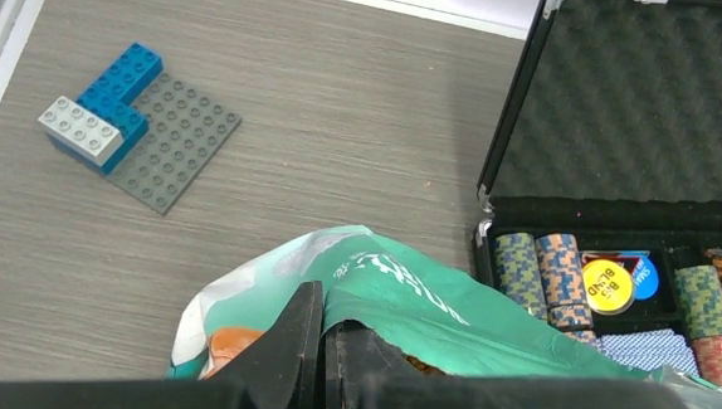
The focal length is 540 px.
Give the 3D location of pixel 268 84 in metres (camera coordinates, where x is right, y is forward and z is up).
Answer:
(-0.099, 0.579, 0.126)

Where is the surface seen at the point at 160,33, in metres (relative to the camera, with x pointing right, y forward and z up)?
(-0.215, 0.578, 0.183)

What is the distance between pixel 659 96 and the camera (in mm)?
486

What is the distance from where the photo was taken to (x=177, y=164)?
512mm

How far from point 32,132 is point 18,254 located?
12.3cm

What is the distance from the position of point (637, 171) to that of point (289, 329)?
1.689 feet

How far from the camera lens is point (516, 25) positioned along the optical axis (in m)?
0.683

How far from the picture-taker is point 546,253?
51.6 cm

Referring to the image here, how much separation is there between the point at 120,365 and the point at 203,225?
0.142m

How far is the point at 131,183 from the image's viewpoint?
494mm

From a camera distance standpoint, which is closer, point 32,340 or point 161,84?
point 32,340

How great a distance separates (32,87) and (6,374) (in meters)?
0.278

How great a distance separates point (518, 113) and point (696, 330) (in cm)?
27.5

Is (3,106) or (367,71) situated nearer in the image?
(3,106)

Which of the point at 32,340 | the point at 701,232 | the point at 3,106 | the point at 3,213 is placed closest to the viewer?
the point at 32,340

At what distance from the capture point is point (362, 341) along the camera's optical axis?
0.327ft

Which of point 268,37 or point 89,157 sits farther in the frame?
point 268,37

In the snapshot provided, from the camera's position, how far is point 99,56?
1.811 ft

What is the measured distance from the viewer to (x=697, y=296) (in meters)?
0.532

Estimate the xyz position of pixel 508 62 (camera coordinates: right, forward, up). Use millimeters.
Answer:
(173, 659, 167)

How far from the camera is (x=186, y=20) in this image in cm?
59.2

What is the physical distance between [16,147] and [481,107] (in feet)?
1.569

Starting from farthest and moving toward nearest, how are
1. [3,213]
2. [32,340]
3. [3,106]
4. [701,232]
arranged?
[701,232]
[3,106]
[3,213]
[32,340]
